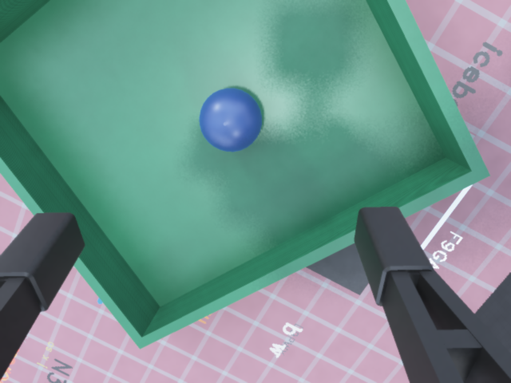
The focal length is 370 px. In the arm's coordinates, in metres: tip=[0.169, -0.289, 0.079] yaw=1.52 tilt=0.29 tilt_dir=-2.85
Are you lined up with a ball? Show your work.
Ball: at (230, 120)
Going straight down, the gripper lands at: (265, 137)
Offset right in the picture ≈ -0.016 m
Offset up in the picture ≈ 0.014 m
Picture right, in the arm's axes = (cos(yaw), sin(yaw)) = (cos(1.52), sin(1.52)) = (0.051, 0.999)
Picture up, in the arm's axes = (-sin(yaw), cos(yaw)) = (-0.999, 0.051)
Move = offset right × picture right + offset up × picture up = -0.016 × (0.051, 0.999) + 0.014 × (-0.999, 0.051) = (-0.015, -0.015) m
New position = tip + move = (0.169, -0.289) + (-0.015, -0.015) = (0.154, -0.304) m
Distance to move = √((-0.015)² + (-0.015)²) = 0.021 m
Lined up (within 0.02 m)? 0.021 ≥ 0.02, so no
